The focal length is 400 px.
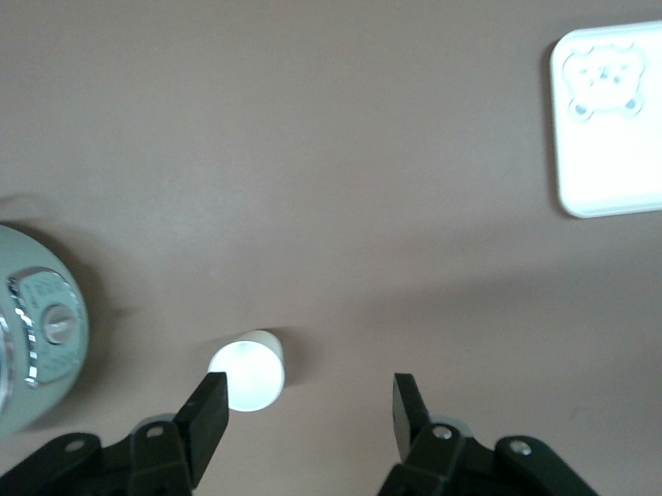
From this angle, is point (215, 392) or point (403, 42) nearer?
point (215, 392)

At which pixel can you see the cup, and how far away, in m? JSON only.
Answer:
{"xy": [246, 370], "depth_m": 0.419}

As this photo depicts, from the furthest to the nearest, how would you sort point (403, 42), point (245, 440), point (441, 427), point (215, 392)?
point (245, 440) → point (403, 42) → point (215, 392) → point (441, 427)

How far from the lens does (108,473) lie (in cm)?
10.3

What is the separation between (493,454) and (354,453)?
45.8 centimetres

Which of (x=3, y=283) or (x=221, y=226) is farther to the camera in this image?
(x=221, y=226)

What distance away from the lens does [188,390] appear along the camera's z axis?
507 mm

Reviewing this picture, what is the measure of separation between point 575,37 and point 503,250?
270 mm

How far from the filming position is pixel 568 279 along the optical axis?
1.662 feet

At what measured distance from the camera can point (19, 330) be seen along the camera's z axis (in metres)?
0.37

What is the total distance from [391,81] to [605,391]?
484 millimetres

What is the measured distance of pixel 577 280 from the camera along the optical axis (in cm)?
50.7

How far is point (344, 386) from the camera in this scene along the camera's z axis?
51.1cm

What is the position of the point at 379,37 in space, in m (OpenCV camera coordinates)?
(0.054, -0.259, 0.480)

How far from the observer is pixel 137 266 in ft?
1.62

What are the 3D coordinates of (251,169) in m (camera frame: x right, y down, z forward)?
(-0.100, -0.101, 0.488)

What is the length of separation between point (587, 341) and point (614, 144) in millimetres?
251

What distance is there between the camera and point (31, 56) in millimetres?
472
